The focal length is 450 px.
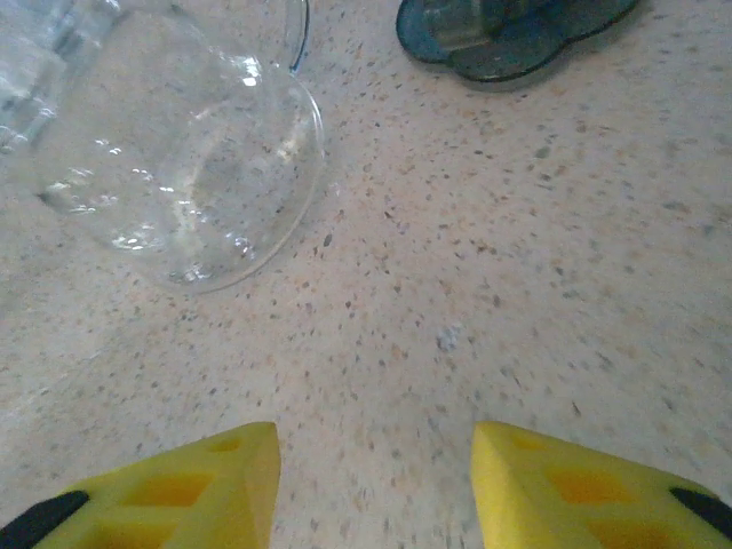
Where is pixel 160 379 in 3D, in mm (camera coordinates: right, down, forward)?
(-92, 44, 198)

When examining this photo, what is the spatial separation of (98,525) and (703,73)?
18.8cm

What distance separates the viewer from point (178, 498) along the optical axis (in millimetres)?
72

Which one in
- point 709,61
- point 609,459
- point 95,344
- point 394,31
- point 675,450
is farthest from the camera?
point 95,344

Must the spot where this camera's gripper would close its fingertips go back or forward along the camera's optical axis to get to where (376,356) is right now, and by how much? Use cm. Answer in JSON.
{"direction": "forward", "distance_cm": 6.4}

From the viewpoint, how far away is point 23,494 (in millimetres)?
213

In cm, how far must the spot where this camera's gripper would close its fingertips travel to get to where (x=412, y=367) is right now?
5.9

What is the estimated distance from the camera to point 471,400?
0.14m

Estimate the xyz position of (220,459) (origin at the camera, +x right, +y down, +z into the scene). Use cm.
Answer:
(-2.4, 3.0, 7.4)

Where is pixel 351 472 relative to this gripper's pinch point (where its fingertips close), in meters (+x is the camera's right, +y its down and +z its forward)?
(-0.007, 0.030, 0.055)

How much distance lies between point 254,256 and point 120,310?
3.33 inches

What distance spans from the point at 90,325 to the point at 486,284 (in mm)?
201

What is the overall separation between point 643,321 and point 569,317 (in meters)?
0.02

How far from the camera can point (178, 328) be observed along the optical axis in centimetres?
20.2

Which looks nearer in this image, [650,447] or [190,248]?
[650,447]

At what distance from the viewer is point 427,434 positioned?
14.2 cm

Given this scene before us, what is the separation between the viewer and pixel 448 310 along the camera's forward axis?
5.93 inches

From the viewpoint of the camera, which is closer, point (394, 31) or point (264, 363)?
point (264, 363)

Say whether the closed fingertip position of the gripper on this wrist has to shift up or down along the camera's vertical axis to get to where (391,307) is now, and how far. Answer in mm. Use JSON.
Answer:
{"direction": "up", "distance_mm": 25}

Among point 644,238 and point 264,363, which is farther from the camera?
point 264,363

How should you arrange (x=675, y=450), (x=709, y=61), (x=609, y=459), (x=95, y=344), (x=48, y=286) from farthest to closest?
(x=48, y=286) > (x=95, y=344) > (x=709, y=61) > (x=675, y=450) > (x=609, y=459)

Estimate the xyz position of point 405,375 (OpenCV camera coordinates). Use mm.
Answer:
(13, 32, 150)

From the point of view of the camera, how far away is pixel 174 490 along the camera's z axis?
0.07 m

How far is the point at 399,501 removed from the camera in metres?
0.14

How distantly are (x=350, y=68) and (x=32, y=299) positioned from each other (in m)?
0.23

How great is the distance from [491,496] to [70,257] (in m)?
0.27

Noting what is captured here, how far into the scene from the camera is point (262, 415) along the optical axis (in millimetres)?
169
